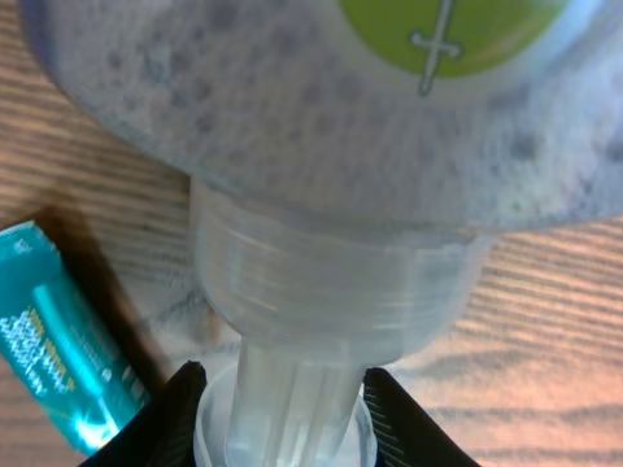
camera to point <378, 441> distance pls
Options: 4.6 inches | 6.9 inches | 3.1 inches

3.1 inches

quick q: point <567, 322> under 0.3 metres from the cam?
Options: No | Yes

Yes

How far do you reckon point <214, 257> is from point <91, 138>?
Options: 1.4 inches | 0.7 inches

1.4 inches

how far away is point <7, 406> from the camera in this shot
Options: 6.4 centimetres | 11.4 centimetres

11.4 centimetres

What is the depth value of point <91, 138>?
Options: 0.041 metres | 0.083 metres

0.083 metres

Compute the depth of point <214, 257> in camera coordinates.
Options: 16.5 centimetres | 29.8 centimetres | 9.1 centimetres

9.1 centimetres

